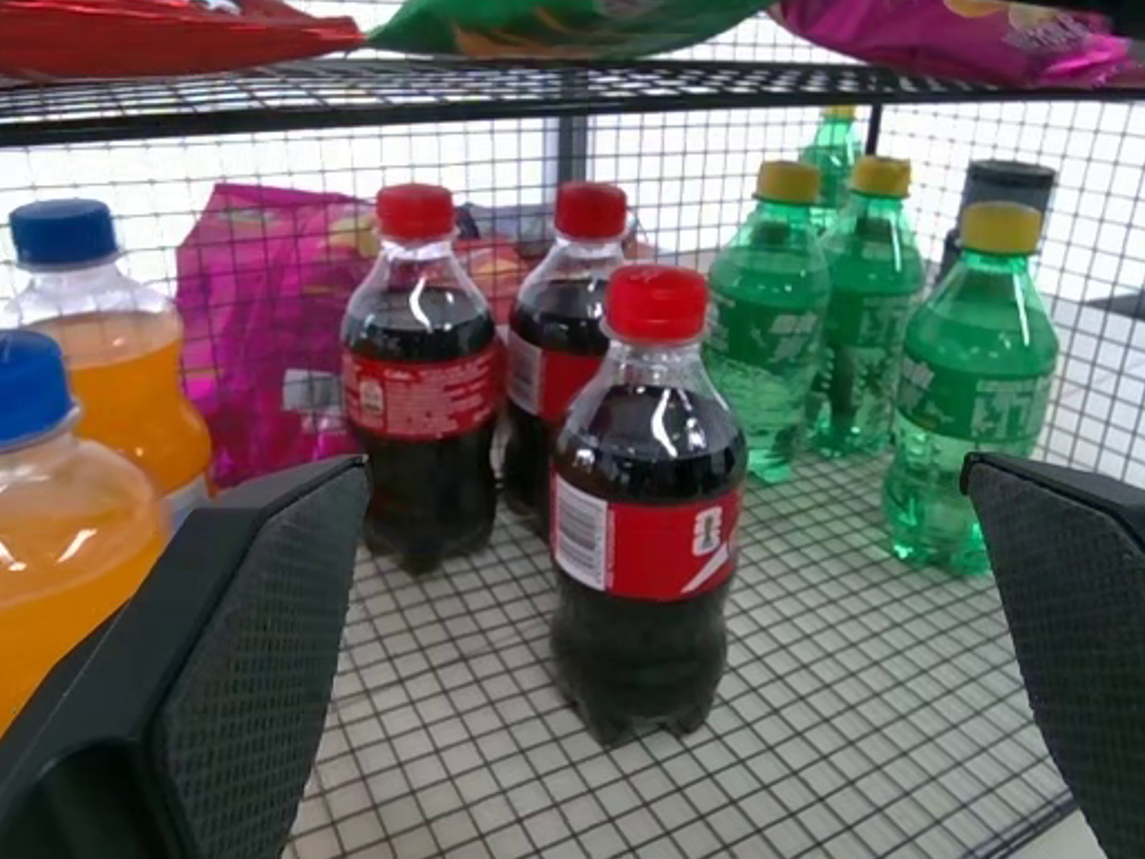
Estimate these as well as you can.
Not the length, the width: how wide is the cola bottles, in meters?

0.058m

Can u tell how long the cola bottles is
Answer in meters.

0.152m

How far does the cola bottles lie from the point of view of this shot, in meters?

0.256m

